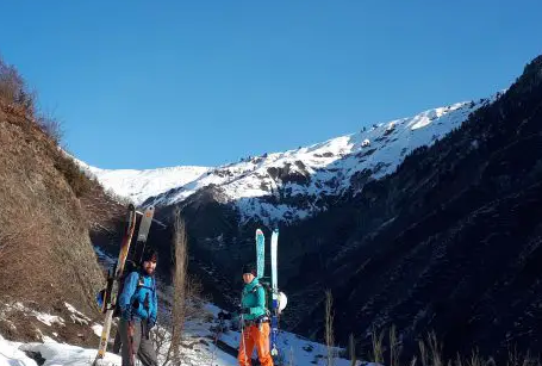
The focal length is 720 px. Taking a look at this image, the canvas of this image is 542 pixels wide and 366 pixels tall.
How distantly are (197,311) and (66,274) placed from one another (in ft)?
53.3

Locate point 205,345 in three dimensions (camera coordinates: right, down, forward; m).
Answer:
(-3.13, 7.56, 33.84)

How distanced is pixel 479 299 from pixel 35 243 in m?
51.6

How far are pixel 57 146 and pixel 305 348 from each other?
4745 cm

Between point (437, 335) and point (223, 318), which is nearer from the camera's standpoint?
point (223, 318)

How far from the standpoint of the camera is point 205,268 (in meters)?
80.0

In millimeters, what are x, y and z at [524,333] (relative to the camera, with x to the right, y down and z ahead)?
(16316, 9686, 48619)

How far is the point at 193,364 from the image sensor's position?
2055 cm

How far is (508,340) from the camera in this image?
4936 centimetres

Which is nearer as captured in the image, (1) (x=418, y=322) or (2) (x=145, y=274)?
(2) (x=145, y=274)

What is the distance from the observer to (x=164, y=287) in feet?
147

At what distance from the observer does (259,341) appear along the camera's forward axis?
36.6 feet

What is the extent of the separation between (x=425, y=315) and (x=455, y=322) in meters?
6.40

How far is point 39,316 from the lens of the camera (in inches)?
728

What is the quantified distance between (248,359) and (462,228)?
70.4 m

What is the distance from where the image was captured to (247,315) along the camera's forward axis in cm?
1112

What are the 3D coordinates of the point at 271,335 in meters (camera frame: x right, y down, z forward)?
(-0.03, 2.74, 13.12)

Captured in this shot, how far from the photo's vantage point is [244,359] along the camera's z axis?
36.8 feet

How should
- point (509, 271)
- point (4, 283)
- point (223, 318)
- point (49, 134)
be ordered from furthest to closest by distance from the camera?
point (509, 271) → point (223, 318) → point (49, 134) → point (4, 283)

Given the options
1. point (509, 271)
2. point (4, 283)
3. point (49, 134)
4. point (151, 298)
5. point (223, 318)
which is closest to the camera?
point (151, 298)

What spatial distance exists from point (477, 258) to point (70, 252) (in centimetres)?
5318

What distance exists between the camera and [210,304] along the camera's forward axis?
196ft

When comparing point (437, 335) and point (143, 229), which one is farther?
point (437, 335)
